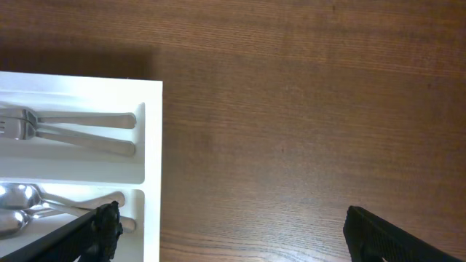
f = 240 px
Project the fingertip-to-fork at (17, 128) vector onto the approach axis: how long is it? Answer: 20.1cm
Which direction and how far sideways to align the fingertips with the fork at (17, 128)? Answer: Left: 27.7cm
